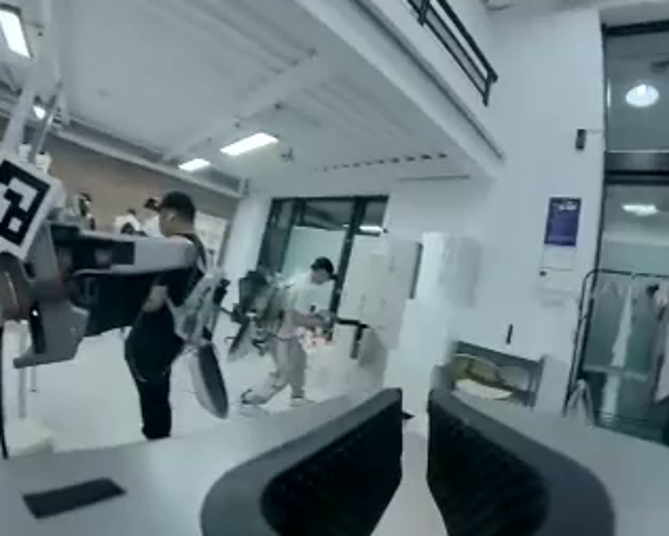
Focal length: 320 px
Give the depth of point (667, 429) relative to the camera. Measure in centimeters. 140.8 cm
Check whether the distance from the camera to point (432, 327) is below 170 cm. no
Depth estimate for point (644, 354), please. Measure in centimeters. 145.2 cm
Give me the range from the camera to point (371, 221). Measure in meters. 4.097 m
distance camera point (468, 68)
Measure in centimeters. 238.6 cm
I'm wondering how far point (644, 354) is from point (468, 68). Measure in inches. 108.1 in
